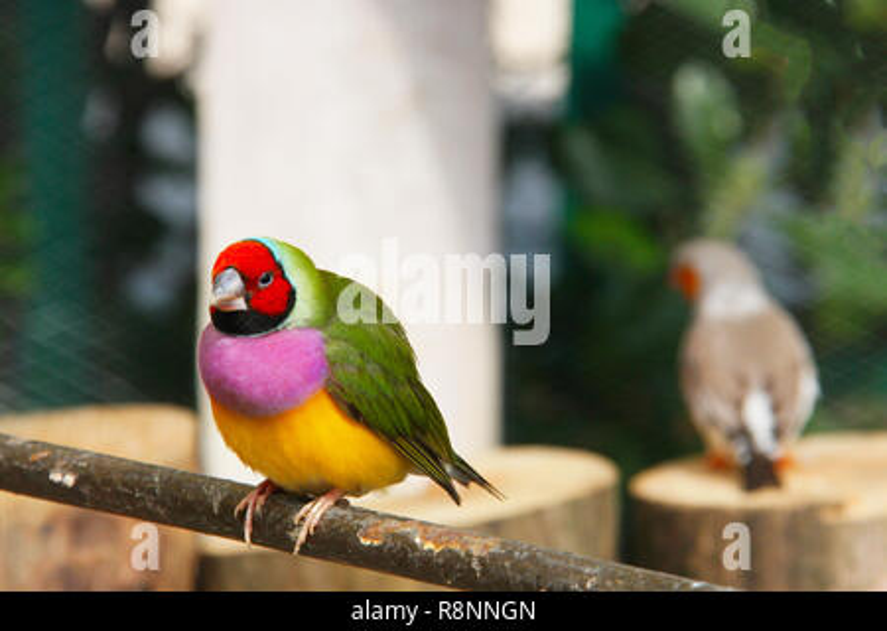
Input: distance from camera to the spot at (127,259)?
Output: That's 153.2 centimetres.
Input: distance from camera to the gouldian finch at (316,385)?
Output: That's 60.7 centimetres.
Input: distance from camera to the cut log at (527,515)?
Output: That's 107.7 centimetres.
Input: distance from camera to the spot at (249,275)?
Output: That's 55.4 centimetres.
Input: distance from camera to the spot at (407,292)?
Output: That's 53.9 centimetres.
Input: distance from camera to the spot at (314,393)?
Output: That's 61.3 centimetres.
